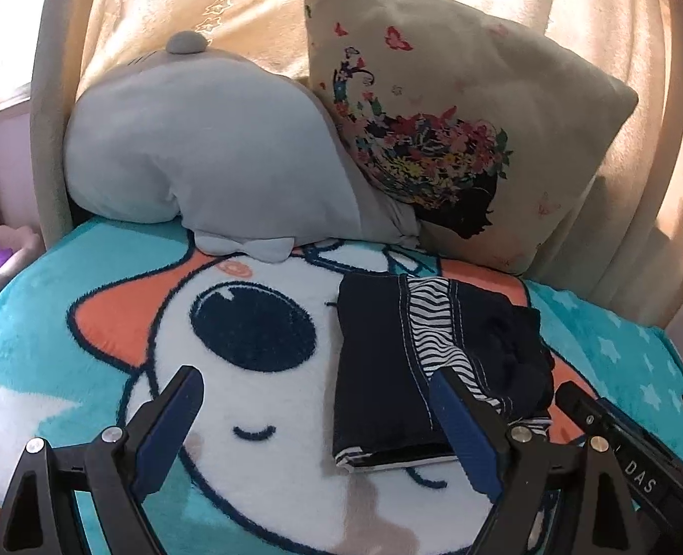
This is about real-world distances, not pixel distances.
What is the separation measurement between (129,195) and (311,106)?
0.713 ft

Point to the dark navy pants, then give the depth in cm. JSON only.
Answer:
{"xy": [385, 368], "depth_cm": 17.8}

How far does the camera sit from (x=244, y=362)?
204 mm

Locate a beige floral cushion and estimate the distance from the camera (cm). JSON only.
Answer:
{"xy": [445, 122], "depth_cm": 24.9}

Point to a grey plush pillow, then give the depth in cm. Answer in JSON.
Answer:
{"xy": [199, 147], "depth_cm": 24.5}

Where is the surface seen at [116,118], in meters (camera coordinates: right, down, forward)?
(-0.231, -0.170, 0.226)

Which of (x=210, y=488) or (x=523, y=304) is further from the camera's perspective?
(x=523, y=304)

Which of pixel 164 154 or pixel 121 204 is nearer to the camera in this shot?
pixel 164 154

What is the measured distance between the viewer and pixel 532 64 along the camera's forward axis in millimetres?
192

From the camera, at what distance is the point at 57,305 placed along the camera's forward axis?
0.601 ft

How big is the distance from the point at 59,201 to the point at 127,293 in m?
0.22

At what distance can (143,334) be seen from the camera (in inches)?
7.68

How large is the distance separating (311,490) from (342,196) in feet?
0.87

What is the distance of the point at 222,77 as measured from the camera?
23.7 cm

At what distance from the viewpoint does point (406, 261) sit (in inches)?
13.90

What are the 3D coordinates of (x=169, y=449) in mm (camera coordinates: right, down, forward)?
(-52, 53, 74)

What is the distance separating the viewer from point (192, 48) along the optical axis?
9.49 inches

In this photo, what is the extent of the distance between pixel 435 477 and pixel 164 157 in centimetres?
34.5

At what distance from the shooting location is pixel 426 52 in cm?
21.0

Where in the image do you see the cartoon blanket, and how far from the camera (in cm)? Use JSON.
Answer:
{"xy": [270, 488], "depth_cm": 13.8}

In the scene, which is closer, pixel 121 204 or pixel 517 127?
pixel 517 127
